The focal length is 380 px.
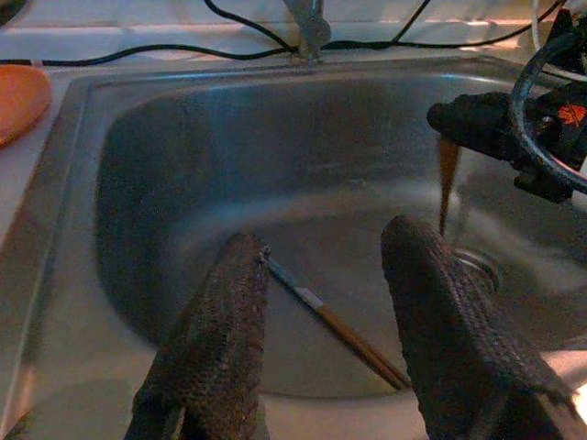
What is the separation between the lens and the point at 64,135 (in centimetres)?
26.7

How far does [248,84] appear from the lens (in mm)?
402

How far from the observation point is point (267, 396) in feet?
0.367

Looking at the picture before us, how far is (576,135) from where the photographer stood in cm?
18.5

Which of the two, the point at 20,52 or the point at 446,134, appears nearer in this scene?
the point at 446,134

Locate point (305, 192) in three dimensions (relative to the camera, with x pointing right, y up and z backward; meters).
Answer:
(0.013, 0.038, -0.497)

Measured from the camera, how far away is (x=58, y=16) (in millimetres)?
389

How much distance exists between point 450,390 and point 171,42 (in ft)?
1.550

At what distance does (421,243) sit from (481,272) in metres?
0.428

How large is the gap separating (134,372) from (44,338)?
3.7 centimetres

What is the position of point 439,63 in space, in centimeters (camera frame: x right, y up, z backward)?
(19.3, 21.1, -48.9)

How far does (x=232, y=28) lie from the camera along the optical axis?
17.58 inches

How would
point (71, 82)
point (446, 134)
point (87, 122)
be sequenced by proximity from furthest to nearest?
point (71, 82), point (87, 122), point (446, 134)

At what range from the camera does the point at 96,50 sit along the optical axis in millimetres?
409

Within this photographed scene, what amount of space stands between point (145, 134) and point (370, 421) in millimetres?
317

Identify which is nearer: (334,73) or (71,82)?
(71,82)

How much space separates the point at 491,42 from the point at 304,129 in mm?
371

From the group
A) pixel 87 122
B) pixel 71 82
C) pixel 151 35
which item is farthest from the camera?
pixel 151 35

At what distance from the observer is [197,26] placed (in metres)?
0.436

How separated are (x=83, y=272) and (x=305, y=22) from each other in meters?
0.357

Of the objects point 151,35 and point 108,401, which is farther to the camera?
point 151,35

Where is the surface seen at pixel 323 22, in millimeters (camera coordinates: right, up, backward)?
(30, 219, -402)

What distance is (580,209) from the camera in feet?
1.322
